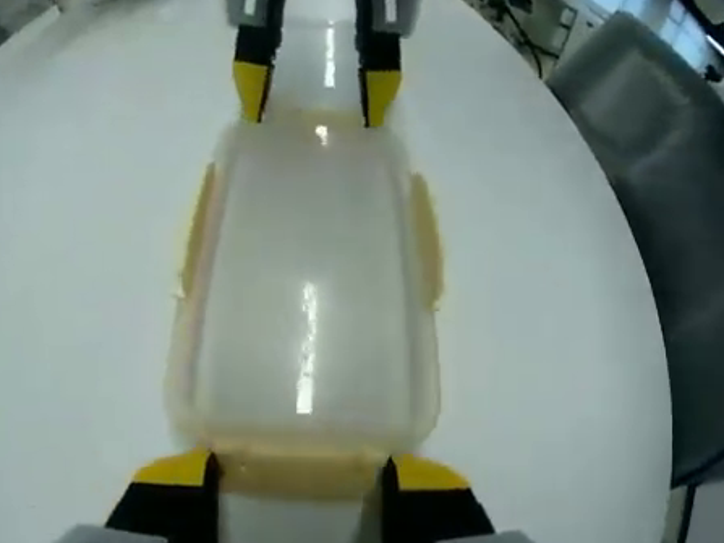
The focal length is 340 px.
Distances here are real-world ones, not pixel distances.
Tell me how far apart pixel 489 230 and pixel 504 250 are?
0.014m

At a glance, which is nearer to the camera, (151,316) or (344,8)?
(151,316)

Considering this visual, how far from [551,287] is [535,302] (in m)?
0.018

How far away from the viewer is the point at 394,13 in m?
0.144

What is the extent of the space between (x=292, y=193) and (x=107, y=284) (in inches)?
4.18

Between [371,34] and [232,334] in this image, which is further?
[371,34]

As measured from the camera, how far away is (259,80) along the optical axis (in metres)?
0.164

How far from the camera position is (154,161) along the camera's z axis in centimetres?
17.7

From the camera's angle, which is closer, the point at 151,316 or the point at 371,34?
the point at 151,316

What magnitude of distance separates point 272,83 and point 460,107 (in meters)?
0.147

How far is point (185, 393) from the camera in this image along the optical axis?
0.394ft

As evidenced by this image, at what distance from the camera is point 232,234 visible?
15.3 centimetres

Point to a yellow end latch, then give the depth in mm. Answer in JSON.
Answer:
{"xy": [295, 469], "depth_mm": 110}

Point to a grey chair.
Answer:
(698, 221)

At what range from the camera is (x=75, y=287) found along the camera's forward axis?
0.131 metres

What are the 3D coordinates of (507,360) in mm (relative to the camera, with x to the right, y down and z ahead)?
(72, 41, 151)

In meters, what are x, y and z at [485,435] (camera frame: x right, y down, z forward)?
(0.057, 0.070, 0.133)

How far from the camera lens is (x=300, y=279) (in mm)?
148

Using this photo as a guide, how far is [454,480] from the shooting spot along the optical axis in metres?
0.084
